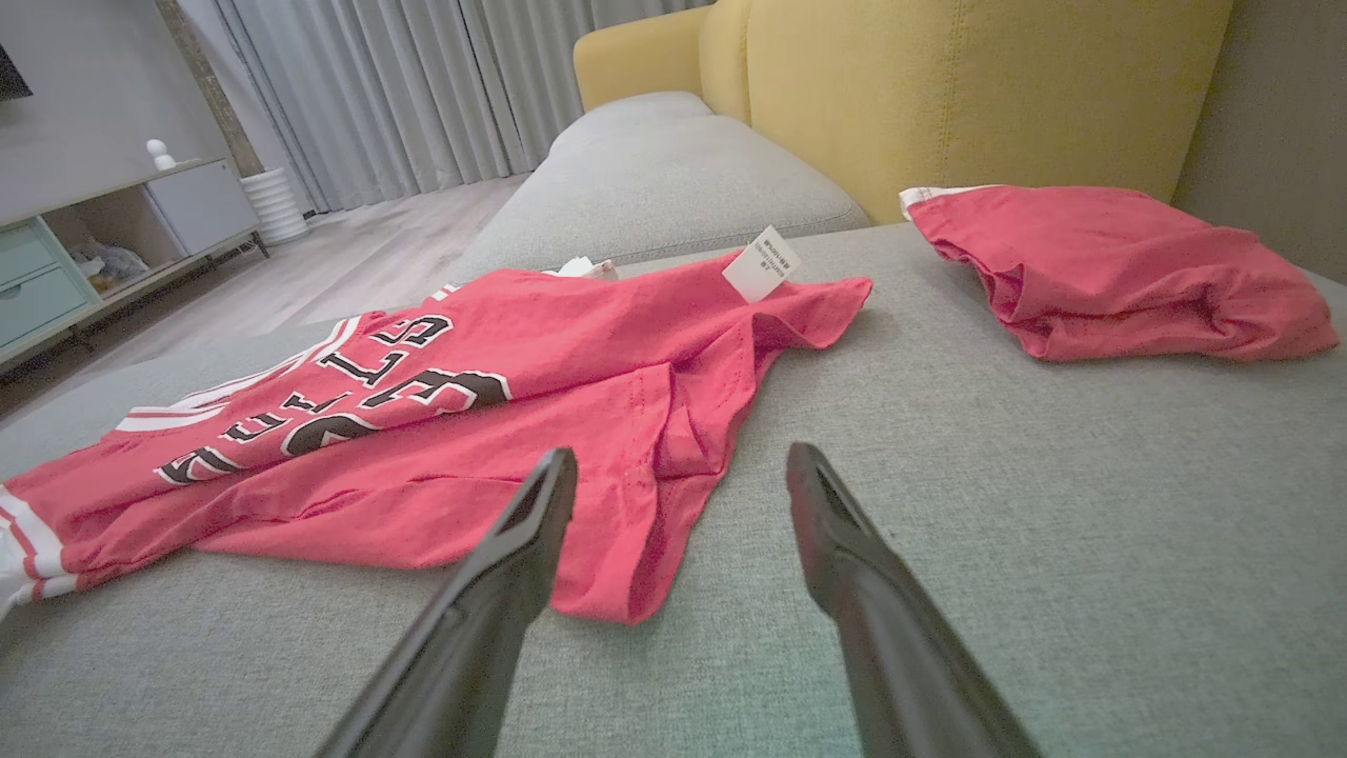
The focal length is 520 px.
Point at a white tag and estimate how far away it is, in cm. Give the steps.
Location: (764, 264)
Edge pixels: (736, 290), (787, 244)
Apparent span = √((787 - 736)² + (290 - 244)²) = 69 px
Physical span ≈ 3.3 cm
Distance = focal length × physical span / apparent span = 520 × 3.3 / 69 = 24.9 cm
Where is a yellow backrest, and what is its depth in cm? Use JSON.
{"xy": [947, 93], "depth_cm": 50.8}
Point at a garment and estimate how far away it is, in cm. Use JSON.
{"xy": [601, 366], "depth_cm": 24.7}
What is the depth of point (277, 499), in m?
0.223
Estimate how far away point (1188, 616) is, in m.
0.147
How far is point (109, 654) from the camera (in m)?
0.191
